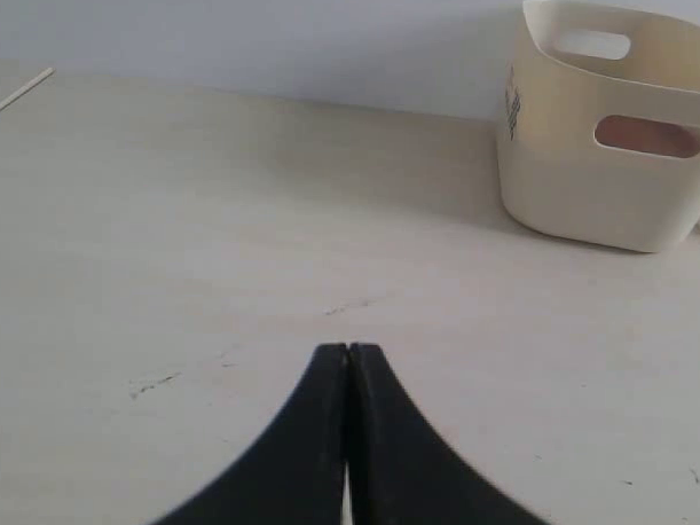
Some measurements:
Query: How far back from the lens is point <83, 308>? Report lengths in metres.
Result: About 0.368 metres from the camera.
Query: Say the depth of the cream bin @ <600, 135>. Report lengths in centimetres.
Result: Looks like 42.9 centimetres.
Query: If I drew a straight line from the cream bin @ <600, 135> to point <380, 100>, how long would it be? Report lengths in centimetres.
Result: About 29.9 centimetres, straight-line.
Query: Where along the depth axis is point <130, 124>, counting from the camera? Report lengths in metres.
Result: Somewhere near 0.579 metres.
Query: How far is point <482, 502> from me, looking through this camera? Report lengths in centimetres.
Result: It's about 6.6 centimetres away.
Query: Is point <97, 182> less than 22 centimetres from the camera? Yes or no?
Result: no
